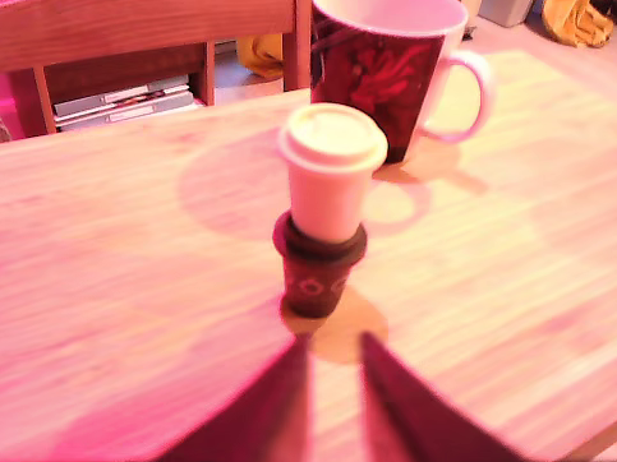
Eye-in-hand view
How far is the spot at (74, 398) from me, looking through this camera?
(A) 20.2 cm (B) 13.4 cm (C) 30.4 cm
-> A
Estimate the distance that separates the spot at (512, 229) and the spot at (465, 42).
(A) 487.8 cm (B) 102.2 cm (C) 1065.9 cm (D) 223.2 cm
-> D
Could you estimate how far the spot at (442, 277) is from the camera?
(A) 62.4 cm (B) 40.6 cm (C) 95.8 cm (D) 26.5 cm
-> D
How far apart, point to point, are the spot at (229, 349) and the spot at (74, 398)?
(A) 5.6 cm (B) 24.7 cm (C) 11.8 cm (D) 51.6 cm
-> A
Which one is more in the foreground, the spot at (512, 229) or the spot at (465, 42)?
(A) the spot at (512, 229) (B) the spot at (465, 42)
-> A
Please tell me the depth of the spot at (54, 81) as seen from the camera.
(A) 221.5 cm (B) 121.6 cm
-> B
